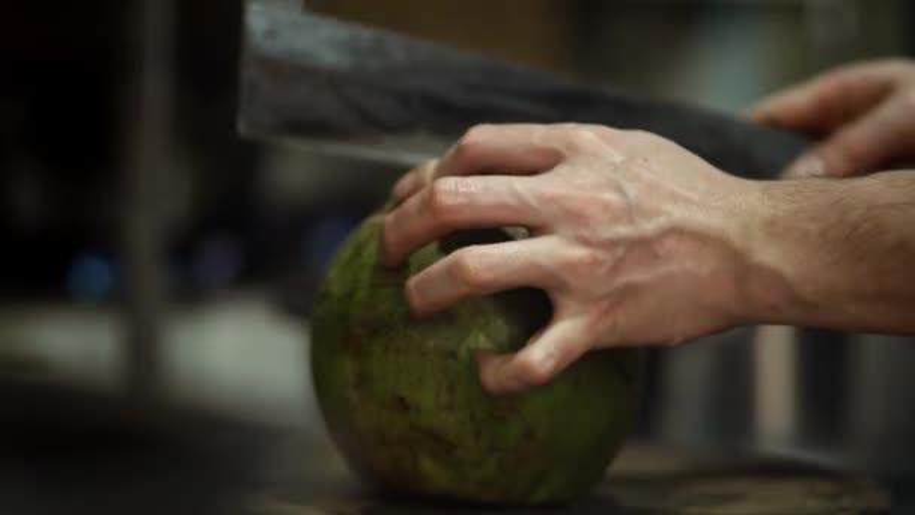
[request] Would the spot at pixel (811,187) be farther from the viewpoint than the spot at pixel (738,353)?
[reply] No.
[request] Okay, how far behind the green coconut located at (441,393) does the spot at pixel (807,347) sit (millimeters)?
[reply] Approx. 260 millimeters.
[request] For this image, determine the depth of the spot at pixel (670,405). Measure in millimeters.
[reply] Approx. 1132 millimeters.
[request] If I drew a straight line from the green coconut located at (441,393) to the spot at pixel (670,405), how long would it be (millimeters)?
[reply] Approx. 318 millimeters.
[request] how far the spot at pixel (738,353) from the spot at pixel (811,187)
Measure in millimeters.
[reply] Approx. 295 millimeters.
